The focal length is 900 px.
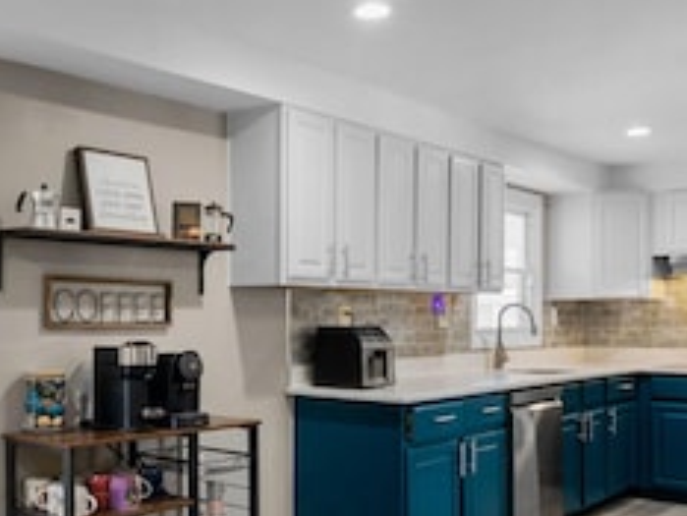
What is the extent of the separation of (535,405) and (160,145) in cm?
252

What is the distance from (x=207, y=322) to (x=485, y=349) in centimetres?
273

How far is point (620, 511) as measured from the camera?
5.86 metres

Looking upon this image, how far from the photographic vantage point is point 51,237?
3176 mm

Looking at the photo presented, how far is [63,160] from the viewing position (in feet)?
10.9

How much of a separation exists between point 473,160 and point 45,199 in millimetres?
2847

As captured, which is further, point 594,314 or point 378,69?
point 594,314

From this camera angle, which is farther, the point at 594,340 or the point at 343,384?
the point at 594,340

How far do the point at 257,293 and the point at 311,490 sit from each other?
0.98 metres

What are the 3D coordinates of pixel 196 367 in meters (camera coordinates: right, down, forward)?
(-0.58, 0.42, 3.38)

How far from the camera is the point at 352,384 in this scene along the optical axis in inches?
170

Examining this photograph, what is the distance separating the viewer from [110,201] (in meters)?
3.41

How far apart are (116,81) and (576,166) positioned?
3.93 m

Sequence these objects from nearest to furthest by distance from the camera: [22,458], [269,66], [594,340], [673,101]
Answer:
[22,458] < [269,66] < [673,101] < [594,340]

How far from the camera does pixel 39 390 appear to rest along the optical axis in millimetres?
3096

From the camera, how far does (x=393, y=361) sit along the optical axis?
498 centimetres

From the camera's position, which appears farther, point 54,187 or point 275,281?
point 275,281

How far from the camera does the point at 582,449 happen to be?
217 inches

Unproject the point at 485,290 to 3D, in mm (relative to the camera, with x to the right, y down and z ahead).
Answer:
(786, 203, 5351)

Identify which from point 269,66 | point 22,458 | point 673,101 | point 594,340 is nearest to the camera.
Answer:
point 22,458

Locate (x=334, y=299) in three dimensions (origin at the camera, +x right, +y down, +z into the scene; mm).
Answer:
(-69, 228, 4780)

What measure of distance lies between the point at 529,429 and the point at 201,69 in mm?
2614

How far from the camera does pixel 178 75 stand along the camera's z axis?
3.45 meters
